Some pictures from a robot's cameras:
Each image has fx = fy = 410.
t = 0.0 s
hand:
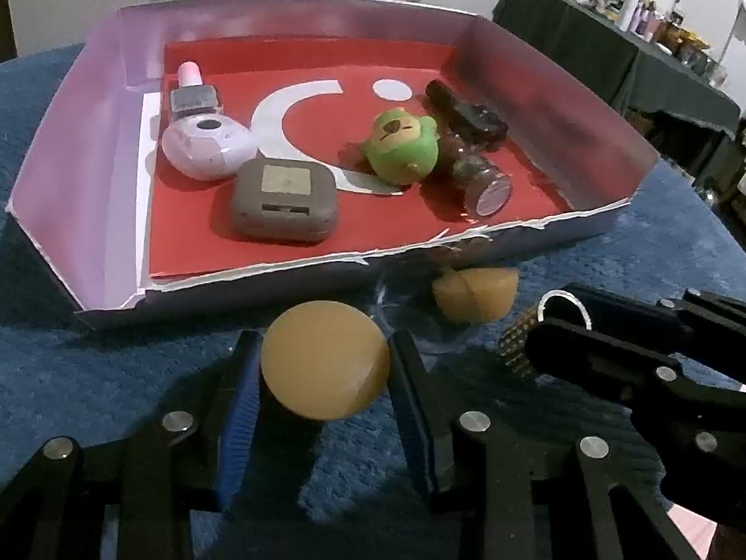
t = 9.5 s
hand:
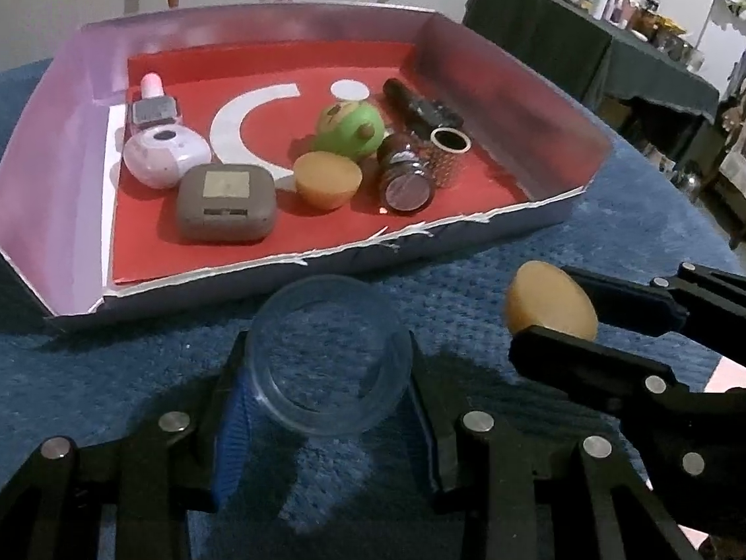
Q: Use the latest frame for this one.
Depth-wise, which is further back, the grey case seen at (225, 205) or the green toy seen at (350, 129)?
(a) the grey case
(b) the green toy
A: b
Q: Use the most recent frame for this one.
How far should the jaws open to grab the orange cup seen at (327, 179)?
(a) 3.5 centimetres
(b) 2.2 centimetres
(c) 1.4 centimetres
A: a
